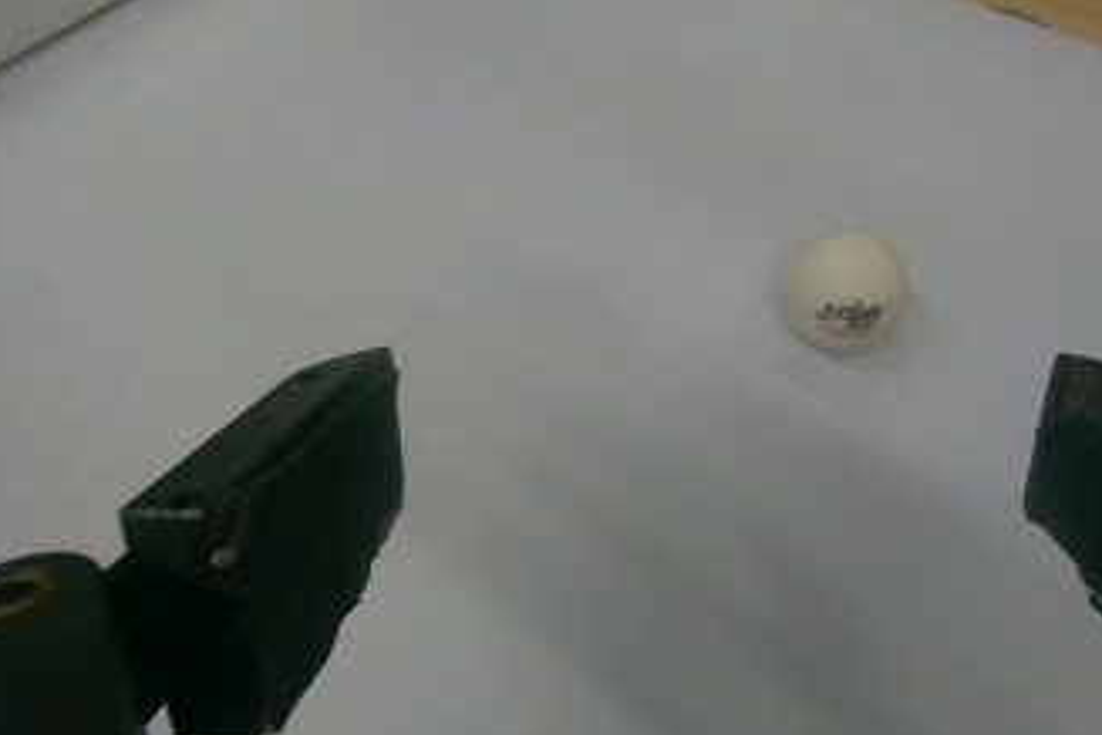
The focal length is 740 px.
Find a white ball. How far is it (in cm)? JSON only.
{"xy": [847, 281], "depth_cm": 22.3}
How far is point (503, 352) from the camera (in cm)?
25.7
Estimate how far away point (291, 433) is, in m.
0.07
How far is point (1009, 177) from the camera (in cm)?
29.1
